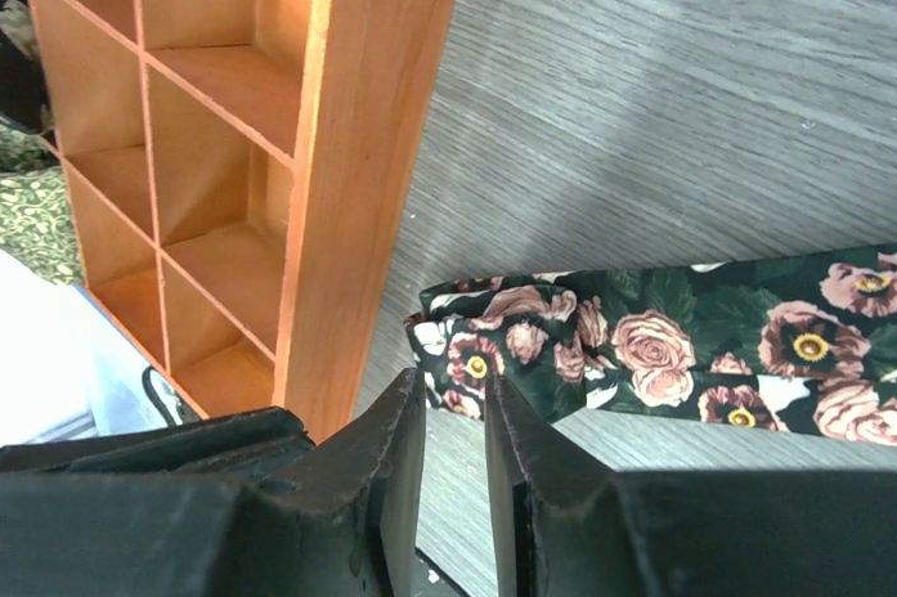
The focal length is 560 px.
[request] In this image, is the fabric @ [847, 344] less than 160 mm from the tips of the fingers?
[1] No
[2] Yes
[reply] 2
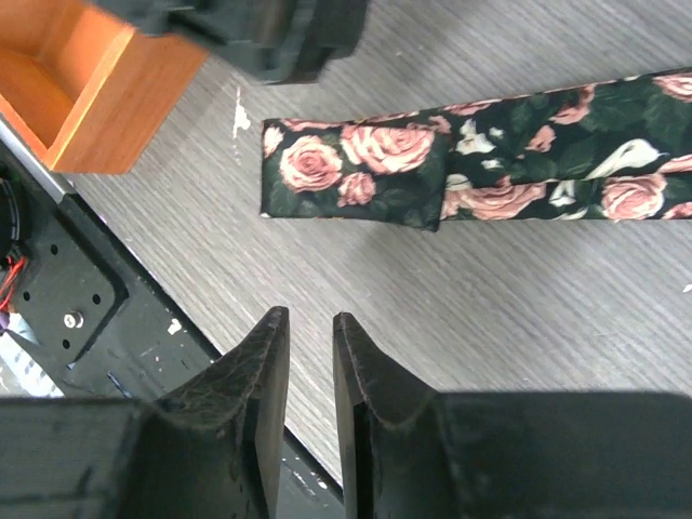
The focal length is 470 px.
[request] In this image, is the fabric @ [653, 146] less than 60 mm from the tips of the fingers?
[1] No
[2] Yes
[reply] 1
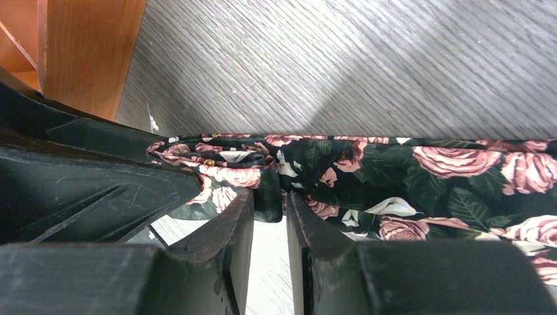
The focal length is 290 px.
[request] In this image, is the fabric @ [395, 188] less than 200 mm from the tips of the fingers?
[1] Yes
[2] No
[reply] 1
